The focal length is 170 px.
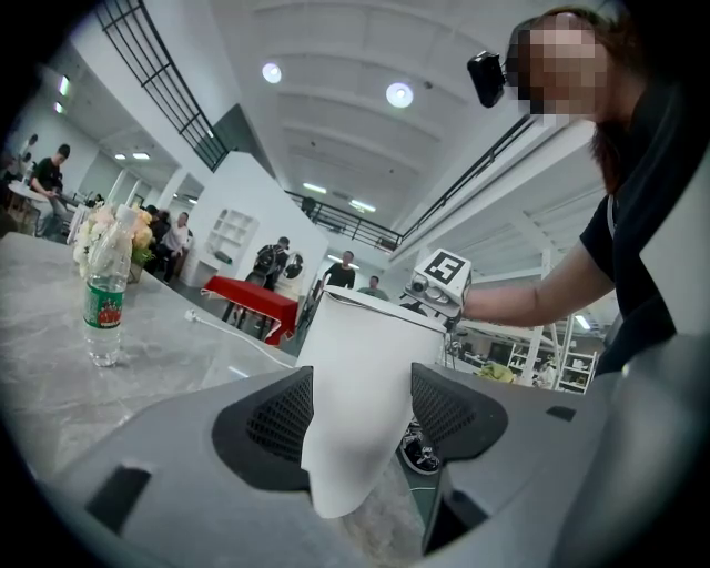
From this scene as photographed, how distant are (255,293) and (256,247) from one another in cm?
279.4

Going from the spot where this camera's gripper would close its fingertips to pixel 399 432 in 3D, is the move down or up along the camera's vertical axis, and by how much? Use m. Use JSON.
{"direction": "down", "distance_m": 0.090}

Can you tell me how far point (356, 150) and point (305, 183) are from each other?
4045 millimetres

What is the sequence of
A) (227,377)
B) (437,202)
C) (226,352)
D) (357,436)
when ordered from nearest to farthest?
1. (357,436)
2. (227,377)
3. (226,352)
4. (437,202)

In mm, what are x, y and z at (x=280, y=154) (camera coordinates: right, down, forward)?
(-3687, -5755, 5996)

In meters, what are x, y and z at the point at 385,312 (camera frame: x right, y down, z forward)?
(0.018, 0.023, 0.126)

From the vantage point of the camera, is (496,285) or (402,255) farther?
(402,255)

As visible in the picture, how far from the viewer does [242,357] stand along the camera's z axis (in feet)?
1.154

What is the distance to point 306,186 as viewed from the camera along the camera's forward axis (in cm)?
830.8

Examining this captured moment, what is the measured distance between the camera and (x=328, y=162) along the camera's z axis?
6155mm

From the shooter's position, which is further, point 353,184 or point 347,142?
point 353,184

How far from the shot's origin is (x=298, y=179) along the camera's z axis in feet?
25.531

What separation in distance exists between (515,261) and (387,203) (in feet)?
21.058

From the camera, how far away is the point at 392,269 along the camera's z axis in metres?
5.430

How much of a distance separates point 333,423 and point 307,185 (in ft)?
33.301

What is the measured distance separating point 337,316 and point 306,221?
4187mm

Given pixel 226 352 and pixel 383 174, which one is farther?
pixel 383 174

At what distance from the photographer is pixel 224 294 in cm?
122.6

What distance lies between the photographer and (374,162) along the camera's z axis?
5520 mm

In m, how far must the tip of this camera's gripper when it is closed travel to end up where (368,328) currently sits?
0.024

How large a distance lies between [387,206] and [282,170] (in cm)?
562.8

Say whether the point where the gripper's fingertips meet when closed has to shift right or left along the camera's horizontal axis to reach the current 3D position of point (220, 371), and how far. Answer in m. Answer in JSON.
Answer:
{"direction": "left", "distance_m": 0.301}

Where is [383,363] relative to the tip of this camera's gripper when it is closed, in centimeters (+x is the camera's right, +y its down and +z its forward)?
(0.8, 0.9, 1.2)

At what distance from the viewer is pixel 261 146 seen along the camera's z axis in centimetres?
516.9

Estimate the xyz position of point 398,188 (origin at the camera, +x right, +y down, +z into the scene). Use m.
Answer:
(1.524, -3.979, 6.401)

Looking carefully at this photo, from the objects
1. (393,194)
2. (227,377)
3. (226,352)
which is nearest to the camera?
(227,377)

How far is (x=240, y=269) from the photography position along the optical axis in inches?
133.90
